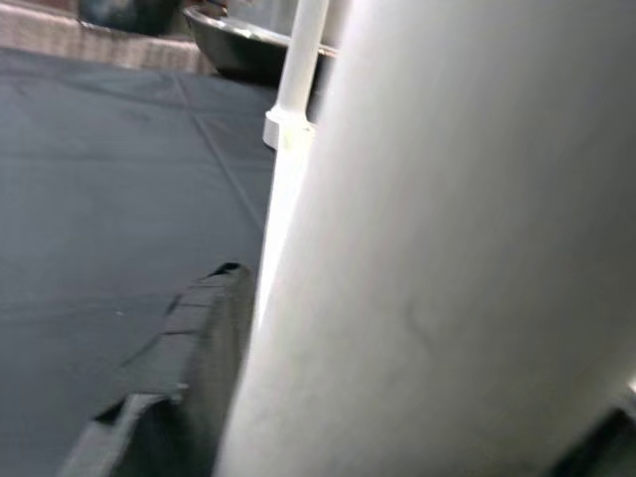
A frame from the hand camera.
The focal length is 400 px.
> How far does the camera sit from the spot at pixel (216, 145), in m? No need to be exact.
I'd say 0.45 metres.
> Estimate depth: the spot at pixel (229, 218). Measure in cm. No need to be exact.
33 centimetres or so.
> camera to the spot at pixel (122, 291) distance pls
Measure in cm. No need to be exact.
23 centimetres or so.
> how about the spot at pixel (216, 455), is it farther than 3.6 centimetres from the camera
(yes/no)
yes
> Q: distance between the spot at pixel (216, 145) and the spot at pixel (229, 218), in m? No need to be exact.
About 0.16 metres.
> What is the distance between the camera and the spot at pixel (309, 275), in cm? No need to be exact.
Estimated at 6 centimetres.
